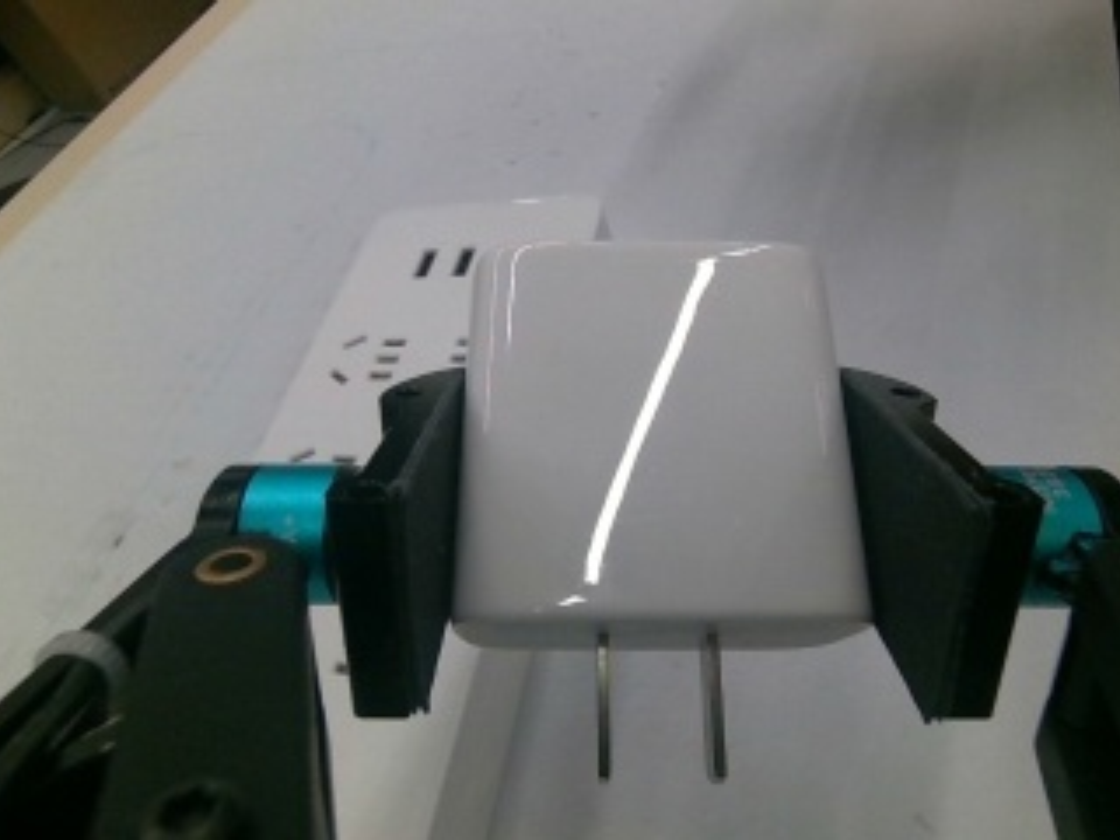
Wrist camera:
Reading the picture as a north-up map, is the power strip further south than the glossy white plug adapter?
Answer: Yes
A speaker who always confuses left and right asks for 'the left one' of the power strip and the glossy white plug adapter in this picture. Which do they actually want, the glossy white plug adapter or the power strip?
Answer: The glossy white plug adapter
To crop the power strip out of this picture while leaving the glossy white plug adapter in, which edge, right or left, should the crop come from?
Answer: Left
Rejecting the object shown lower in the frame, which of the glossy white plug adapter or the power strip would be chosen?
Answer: The glossy white plug adapter
